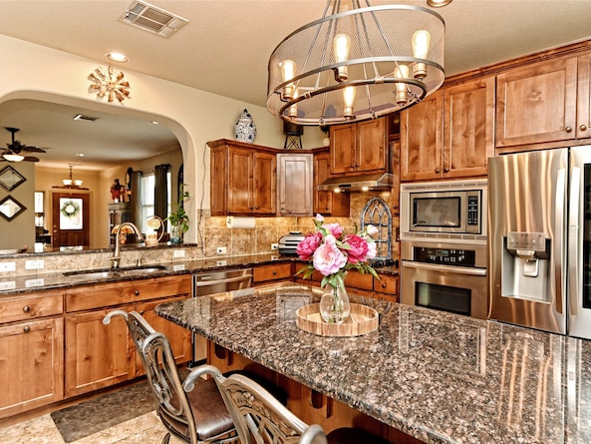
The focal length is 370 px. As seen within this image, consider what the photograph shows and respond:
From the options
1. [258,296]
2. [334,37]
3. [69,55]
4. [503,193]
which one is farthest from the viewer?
[69,55]

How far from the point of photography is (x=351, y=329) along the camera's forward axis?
4.78ft

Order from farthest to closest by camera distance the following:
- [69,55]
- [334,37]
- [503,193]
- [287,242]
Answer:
[287,242] > [69,55] > [503,193] > [334,37]

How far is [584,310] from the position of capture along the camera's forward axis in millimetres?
2256

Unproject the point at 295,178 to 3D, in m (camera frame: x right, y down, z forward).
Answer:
(0.00, -0.53, 4.47)

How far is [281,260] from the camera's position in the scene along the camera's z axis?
4.12 metres

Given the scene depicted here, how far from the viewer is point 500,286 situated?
259cm

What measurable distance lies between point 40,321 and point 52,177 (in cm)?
906

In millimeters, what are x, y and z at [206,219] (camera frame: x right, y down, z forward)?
(-991, -33, 4142)

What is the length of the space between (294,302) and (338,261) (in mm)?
633

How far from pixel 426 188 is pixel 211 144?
232cm

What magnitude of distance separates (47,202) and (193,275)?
8.85 m

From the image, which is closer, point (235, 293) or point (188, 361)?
point (235, 293)

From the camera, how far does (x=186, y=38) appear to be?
2.86 m

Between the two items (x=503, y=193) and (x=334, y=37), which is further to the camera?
(x=503, y=193)

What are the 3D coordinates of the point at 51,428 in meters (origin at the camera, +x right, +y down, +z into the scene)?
(-1.62, 1.37, 2.46)

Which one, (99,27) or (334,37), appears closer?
(334,37)

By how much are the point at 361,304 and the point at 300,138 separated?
3438mm

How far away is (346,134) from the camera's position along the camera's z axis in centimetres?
390

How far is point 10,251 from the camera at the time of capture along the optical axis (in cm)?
308

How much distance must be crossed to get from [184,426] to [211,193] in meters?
3.02

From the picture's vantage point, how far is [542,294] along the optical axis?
2421 millimetres

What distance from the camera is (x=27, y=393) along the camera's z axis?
2.48 metres
